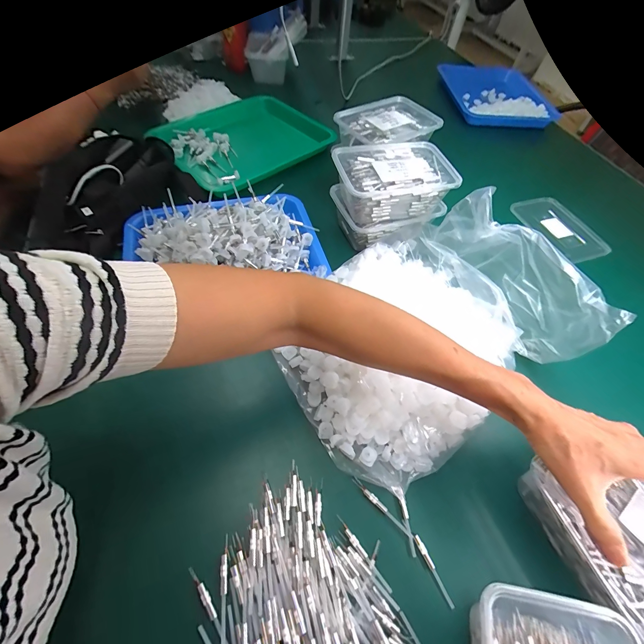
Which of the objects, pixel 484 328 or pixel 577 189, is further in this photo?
pixel 577 189

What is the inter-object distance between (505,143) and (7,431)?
113.5 centimetres

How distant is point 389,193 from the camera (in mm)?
438

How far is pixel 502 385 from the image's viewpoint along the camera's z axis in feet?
0.83

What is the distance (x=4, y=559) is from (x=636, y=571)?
1.510ft

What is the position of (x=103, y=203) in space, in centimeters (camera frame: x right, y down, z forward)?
(-35.1, -19.1, 49.5)

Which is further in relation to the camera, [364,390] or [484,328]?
[484,328]

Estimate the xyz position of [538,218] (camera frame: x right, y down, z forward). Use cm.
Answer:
(43.3, -20.8, 61.4)

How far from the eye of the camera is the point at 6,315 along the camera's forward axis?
14.0cm

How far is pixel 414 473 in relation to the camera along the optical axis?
1.075 feet

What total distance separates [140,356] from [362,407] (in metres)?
0.22

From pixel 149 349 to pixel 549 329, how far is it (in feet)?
1.51

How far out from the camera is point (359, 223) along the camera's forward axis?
1.617ft

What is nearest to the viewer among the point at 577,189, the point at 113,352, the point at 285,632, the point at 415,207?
the point at 113,352

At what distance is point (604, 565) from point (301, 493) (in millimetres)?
266

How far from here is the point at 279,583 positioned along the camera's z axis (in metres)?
0.27

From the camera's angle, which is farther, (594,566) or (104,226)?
(104,226)

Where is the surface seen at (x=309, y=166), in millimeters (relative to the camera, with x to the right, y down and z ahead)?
(-28, -345, 683)

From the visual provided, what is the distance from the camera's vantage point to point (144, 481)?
331 millimetres

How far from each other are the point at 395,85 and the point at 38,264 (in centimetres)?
130.3

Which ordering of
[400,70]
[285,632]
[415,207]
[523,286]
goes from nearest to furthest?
[285,632]
[523,286]
[415,207]
[400,70]

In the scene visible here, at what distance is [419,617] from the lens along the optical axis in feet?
0.93

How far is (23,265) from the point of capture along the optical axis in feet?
0.50
